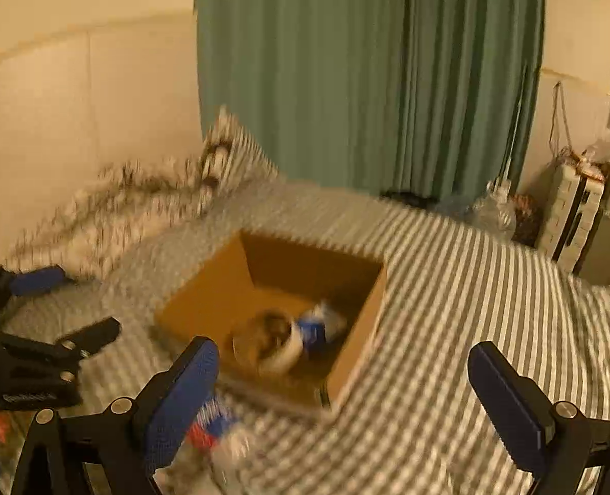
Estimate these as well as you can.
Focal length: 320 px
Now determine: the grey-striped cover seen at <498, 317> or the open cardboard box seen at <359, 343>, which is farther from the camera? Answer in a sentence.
Ranking the grey-striped cover seen at <498, 317> and the open cardboard box seen at <359, 343> by depth, the farther comes out as the grey-striped cover.
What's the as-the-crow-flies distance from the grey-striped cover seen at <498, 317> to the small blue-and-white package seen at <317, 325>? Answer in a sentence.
A string stretched from the grey-striped cover seen at <498, 317> to the small blue-and-white package seen at <317, 325> would measure 0.264 m.
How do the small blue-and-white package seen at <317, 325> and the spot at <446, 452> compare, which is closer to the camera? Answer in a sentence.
Comparing the small blue-and-white package seen at <317, 325> and the spot at <446, 452>, the smaller distance from the camera belongs to the spot at <446, 452>.
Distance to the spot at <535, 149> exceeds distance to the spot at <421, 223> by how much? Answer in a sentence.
Seen from the camera, the spot at <535, 149> lies further off than the spot at <421, 223> by about 0.938 m.
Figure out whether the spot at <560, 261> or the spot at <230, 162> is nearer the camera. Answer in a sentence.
From the camera's viewpoint, the closer of the spot at <230, 162> and the spot at <560, 261> is the spot at <230, 162>.
